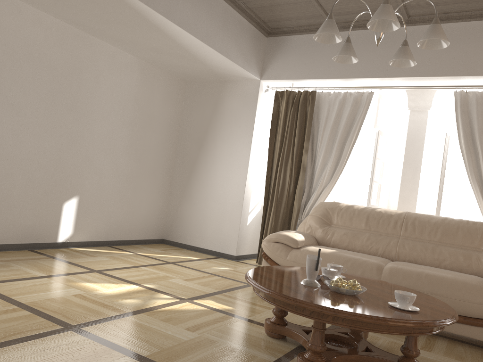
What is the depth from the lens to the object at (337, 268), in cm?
273.1
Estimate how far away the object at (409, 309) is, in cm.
209.4
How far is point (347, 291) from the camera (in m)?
2.255
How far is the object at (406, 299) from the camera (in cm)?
209.2
